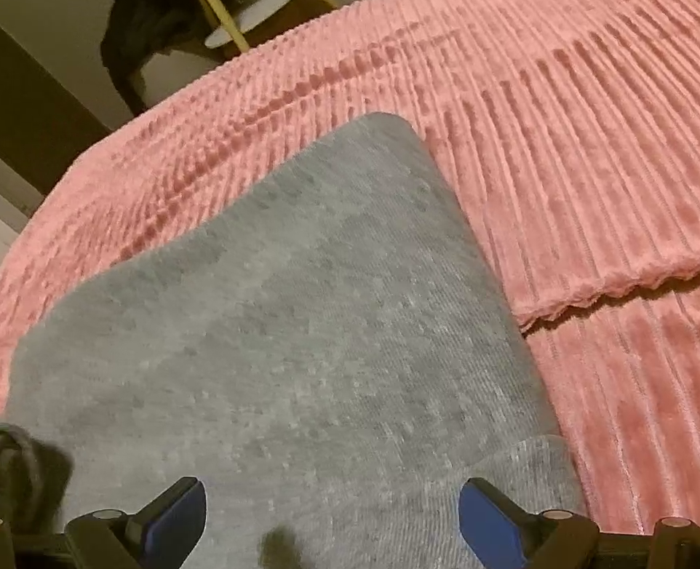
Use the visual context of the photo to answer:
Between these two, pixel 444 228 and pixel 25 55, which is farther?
pixel 25 55

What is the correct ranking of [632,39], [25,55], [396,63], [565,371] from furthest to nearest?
[25,55] > [396,63] > [632,39] > [565,371]

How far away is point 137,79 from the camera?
1.739 m

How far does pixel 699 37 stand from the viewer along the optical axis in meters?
0.223

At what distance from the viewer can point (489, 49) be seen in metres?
0.319

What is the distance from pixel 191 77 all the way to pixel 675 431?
192.8cm

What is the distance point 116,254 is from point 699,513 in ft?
1.411

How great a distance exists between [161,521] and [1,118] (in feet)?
10.264

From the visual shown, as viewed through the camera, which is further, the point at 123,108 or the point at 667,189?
the point at 123,108

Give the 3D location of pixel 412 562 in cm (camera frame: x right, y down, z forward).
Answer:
(1.9, 8.1, 14.4)

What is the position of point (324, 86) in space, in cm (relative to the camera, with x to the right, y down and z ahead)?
(-1.9, -15.6, 40.7)

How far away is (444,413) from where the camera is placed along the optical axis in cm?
16.7

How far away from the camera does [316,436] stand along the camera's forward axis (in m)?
0.190

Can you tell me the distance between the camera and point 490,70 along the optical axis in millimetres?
304

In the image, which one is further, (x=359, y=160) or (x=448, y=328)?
(x=359, y=160)

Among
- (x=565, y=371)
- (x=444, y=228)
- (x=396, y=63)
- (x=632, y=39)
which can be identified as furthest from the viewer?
(x=396, y=63)

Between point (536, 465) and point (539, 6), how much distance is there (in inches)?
12.10

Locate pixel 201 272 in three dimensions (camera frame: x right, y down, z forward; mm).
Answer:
(-80, -8, 287)

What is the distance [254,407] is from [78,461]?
0.112 meters

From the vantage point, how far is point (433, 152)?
287 mm

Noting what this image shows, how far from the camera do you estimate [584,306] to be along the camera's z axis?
178mm

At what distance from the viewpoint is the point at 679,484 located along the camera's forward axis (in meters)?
0.128

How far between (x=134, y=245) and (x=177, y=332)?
0.180 meters
